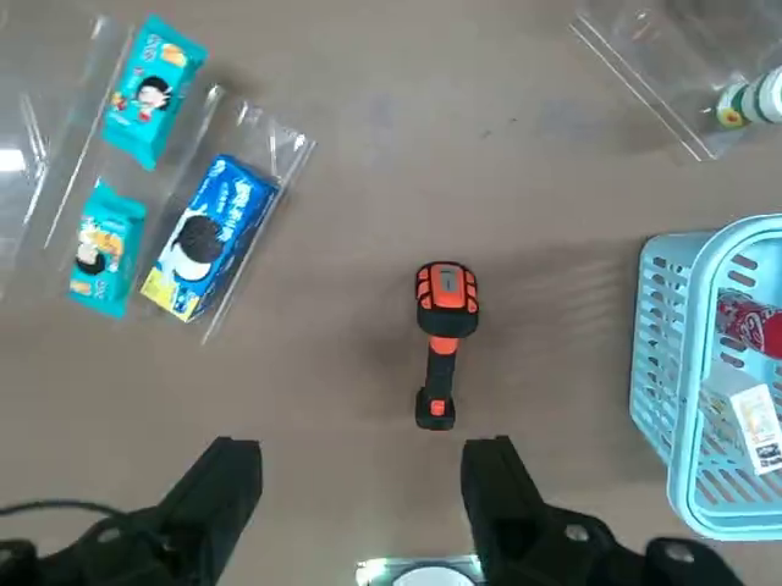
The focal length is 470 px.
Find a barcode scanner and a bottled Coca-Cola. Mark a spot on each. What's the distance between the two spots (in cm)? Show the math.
Barcode scanner: at (440, 343), depth ≈ 53.3 cm
Bottled Coca-Cola: at (748, 325), depth ≈ 50.5 cm
Difference across the image ≈ 33.0 cm
Depth difference = 53.3 - 50.5 = 2.8 cm
Distance = sqrt(difference across the image^2 + depth difference^2) = sqrt(33.0^2 + 2.8^2) = 33.1 cm
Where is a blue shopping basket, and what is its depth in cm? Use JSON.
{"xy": [660, 354], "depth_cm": 52.3}
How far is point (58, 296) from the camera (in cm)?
60.3
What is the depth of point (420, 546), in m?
0.692
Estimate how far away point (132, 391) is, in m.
0.635
